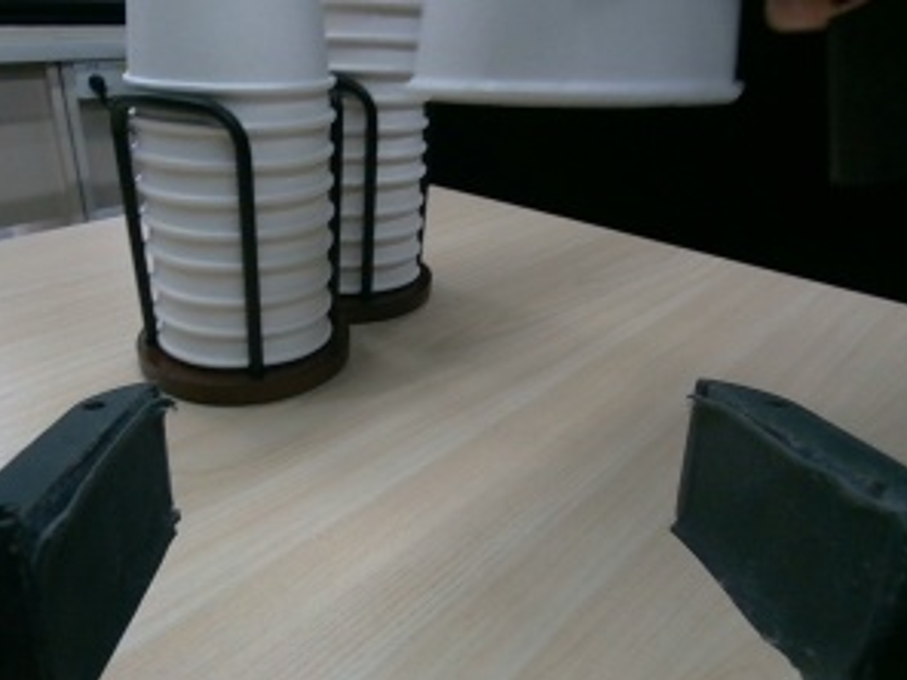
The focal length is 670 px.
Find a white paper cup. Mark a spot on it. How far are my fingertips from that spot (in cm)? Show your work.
Where the fingertips would meet: at (430, 412), depth ≈ 11.4 cm
White paper cup: at (228, 44), depth ≈ 24.6 cm
Ahead = object depth - fingertip depth = 24.6 - 11.4 = 13.2 cm
Right of the fingertips ≈ -6.3 cm
Down from the fingertips ≈ -12.8 cm
Distance = sqrt(ahead^2 + right^2 + down^2) = sqrt(13.2^2 + (-6.3)^2 + (-12.8)^2) = 19.4 cm
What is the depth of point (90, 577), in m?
0.074
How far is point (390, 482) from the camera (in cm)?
25.9
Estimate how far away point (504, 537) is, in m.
0.234
